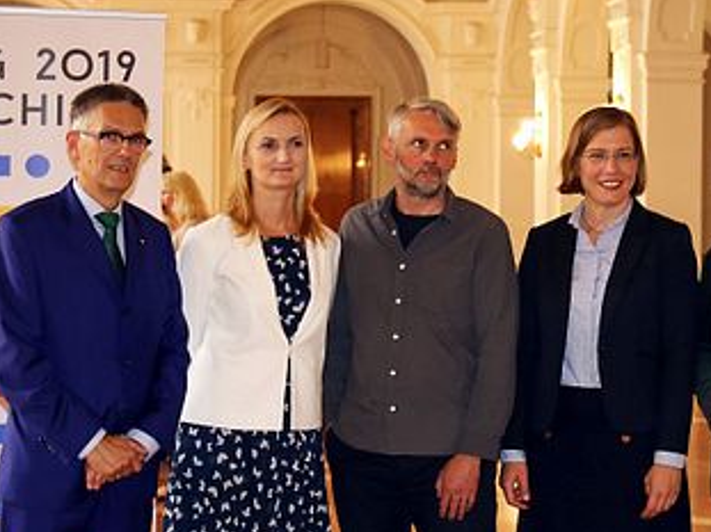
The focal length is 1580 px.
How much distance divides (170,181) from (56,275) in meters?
3.73

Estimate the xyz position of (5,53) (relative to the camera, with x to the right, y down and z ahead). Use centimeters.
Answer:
(-95, -58, 433)

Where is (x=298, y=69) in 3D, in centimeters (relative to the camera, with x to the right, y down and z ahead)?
(-85, -295, 2382)

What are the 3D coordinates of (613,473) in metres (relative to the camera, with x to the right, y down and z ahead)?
(0.64, 0.52, 3.88)

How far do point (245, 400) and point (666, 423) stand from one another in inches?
40.8

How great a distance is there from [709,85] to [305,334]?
21.9m

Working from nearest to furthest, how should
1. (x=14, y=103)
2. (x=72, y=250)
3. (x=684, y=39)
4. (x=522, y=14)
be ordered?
(x=72, y=250)
(x=14, y=103)
(x=684, y=39)
(x=522, y=14)

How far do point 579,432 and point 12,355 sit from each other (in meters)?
1.39

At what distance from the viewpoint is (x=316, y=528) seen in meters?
3.95

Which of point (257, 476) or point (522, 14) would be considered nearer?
point (257, 476)

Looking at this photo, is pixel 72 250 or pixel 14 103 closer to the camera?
pixel 72 250

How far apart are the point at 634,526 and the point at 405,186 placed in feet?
3.38

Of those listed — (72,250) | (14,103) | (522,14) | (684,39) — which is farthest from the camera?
(522,14)

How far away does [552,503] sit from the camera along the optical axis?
13.0ft

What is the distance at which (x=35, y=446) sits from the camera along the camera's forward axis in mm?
3584

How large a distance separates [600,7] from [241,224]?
14.8m

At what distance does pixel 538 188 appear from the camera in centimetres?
1945

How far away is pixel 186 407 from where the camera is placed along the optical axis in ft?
12.9

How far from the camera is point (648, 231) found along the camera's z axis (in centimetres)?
394

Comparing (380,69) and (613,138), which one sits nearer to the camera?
(613,138)

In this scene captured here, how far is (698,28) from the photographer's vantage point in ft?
48.1

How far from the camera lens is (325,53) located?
935 inches

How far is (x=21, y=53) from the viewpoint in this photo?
4.34 meters
